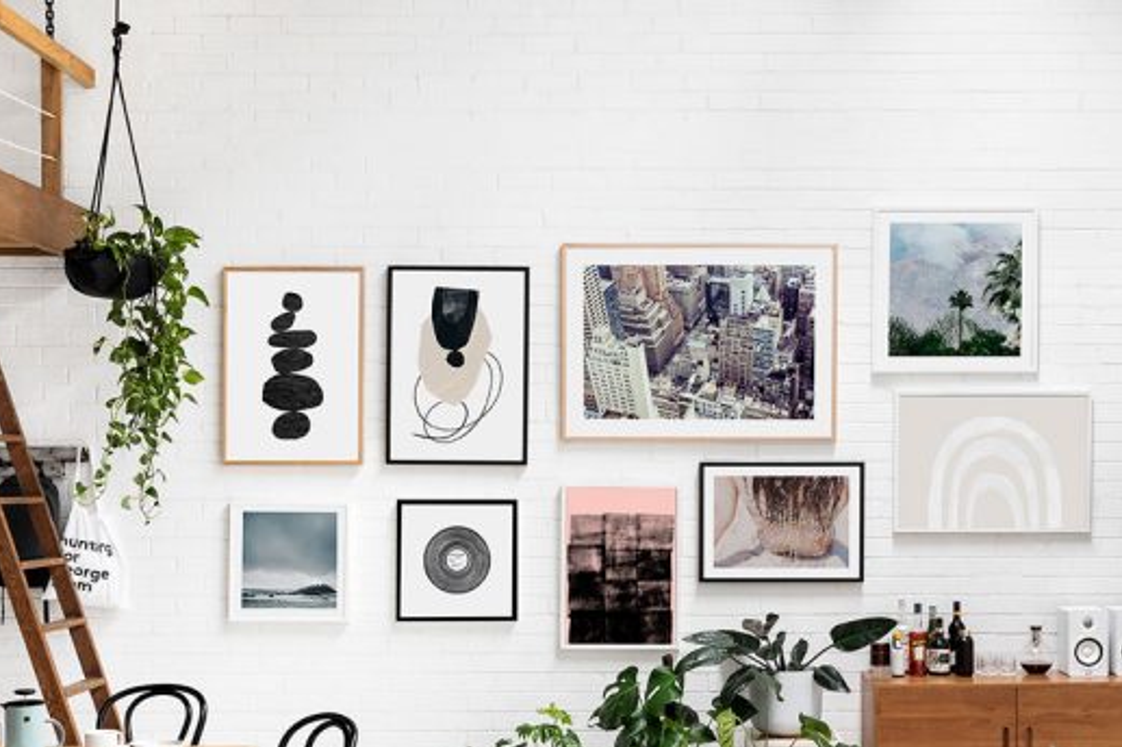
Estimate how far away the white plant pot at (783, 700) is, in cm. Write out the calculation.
Edges: (752, 698), (823, 698)
Physical size ≈ 31.3 cm
Apparent size = 823 - 752 = 71 px
Focal length ≈ 1470 px
Depth = focal length * physical size / apparent size = 1470 * 31.3 / 71 = 648.0 cm
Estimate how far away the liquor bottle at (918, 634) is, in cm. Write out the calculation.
Edges: (920, 601), (916, 676)
Physical size ≈ 34.2 cm
Apparent size = sqrt((920 - 916)^2 + (676 - 601)^2) = 75 px
Depth = focal length * physical size / apparent size = 1470 * 34.2 / 75 = 670.3 cm
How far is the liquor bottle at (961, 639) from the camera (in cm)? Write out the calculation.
Edges: (955, 600), (966, 677)
Physical size ≈ 35.5 cm
Apparent size = sqrt((966 - 955)^2 + (677 - 600)^2) = 78 px
Depth = focal length * physical size / apparent size = 1470 * 35.5 / 78 = 669.0 cm
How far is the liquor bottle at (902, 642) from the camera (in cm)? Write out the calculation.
Edges: (901, 598), (898, 676)
Physical size ≈ 35.4 cm
Apparent size = sqrt((901 - 898)^2 + (676 - 598)^2) = 78 px
Depth = focal length * physical size / apparent size = 1470 * 35.4 / 78 = 667.2 cm
